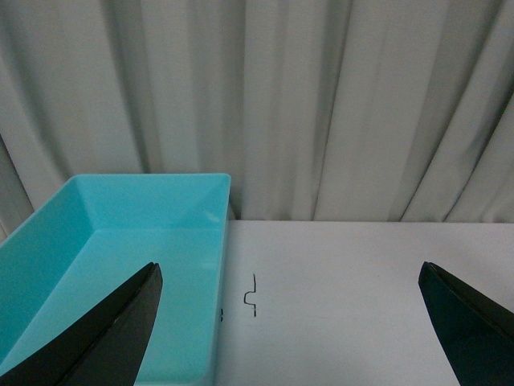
Forward distance along the gripper's pointing direction, fingertips to the teal open box at 152,177? Roughly is fine.

That'd be 36 centimetres.

Is the teal open box at 152,177 right of the gripper or left of it?

The answer is left.

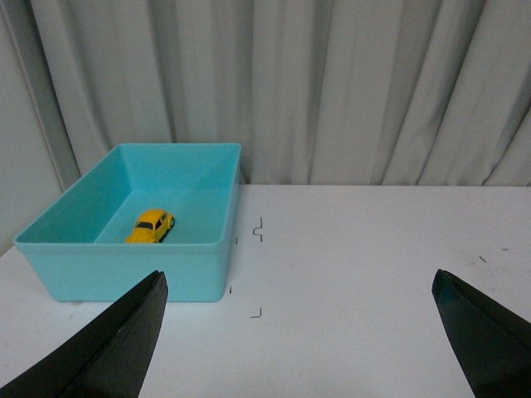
Forward distance along the gripper's pointing direction, fingertips to the yellow beetle toy at 150,225? Roughly is fine.

That'd be 33 centimetres.

Is the yellow beetle toy at 150,225 right of the gripper or left of it?

The answer is left.

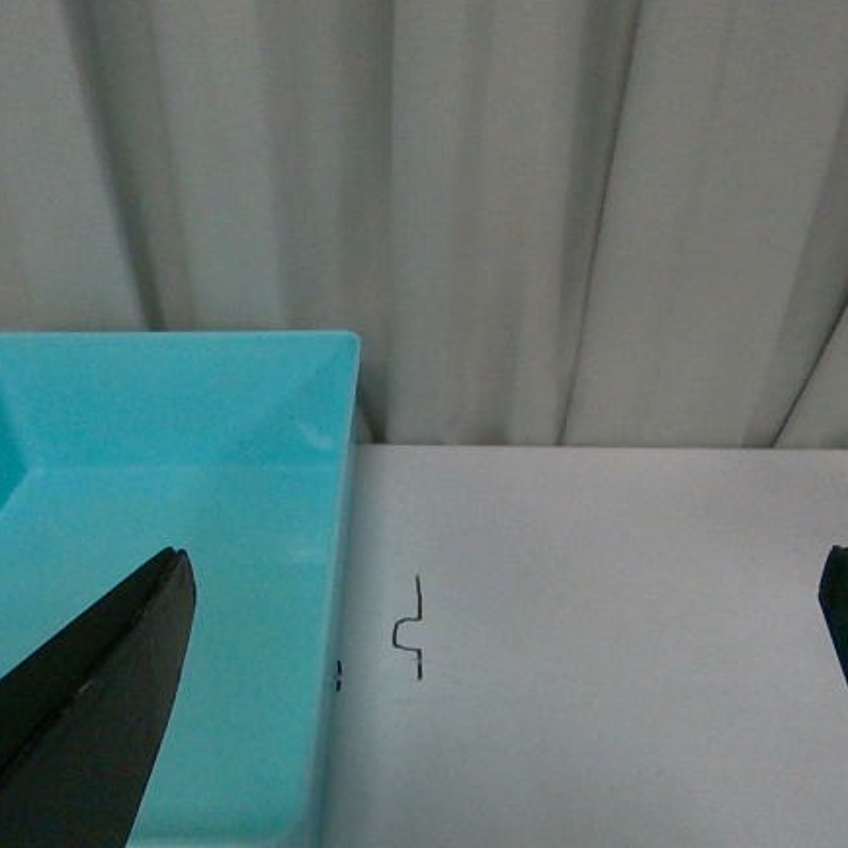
Forward distance along the gripper's pointing direction, fingertips to the small dark squiggle at 421,594? Roughly is fine.

That'd be 25 centimetres.

Is the small dark squiggle at 421,594 right of the gripper or left of it?

The answer is left.

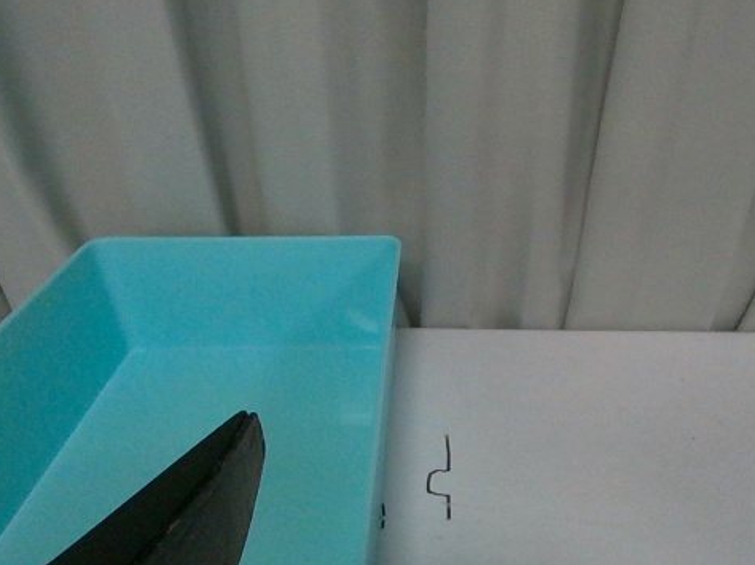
Forward distance along the gripper's pointing direction, fingertips to the turquoise bin at 180,416? Roughly is fine.

That'd be 28 centimetres.

Is the turquoise bin at 180,416 right of the gripper or left of it?

The answer is left.

